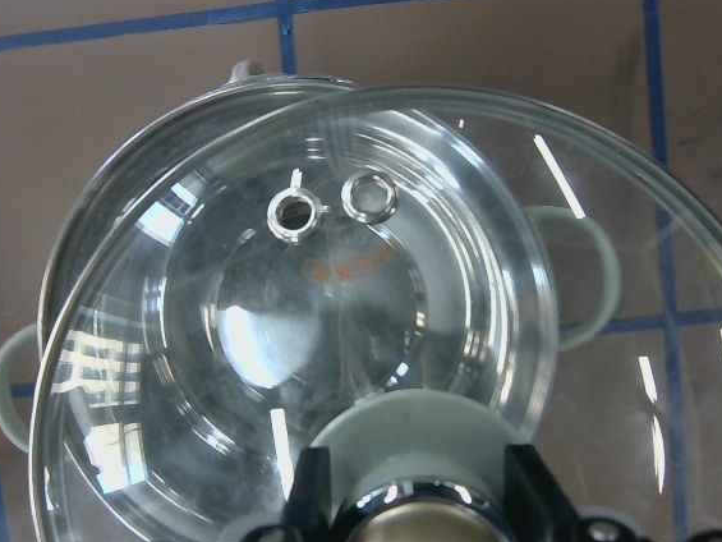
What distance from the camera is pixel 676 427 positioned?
38.3cm

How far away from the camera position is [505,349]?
0.273m

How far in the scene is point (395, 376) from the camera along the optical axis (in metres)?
0.280

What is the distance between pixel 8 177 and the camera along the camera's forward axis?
15.52 inches

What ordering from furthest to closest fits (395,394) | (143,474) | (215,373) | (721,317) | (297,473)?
(721,317)
(215,373)
(143,474)
(395,394)
(297,473)

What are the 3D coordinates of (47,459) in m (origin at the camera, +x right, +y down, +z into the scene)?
(-0.107, 0.065, 0.206)

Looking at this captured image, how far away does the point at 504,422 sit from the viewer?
162 millimetres

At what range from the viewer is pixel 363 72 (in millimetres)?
378

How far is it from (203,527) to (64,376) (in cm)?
8.3

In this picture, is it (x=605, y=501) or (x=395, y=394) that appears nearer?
(x=395, y=394)

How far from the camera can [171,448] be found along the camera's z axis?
24.4cm

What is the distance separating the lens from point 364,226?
0.261 metres

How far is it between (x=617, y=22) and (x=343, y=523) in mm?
357

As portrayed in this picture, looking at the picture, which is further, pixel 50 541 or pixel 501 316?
pixel 501 316

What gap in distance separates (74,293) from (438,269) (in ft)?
0.485

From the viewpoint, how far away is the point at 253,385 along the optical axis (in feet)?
0.879

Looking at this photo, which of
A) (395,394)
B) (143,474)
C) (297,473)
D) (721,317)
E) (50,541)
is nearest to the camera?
(297,473)

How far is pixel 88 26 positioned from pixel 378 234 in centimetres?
26.2

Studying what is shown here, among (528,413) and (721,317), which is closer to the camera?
(528,413)

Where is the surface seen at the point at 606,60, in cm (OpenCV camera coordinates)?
(15.7, -13.4, 36.9)

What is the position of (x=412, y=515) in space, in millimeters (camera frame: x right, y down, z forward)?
(11, 55, 133)

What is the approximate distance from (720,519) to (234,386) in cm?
32.1

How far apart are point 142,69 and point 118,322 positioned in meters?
0.228
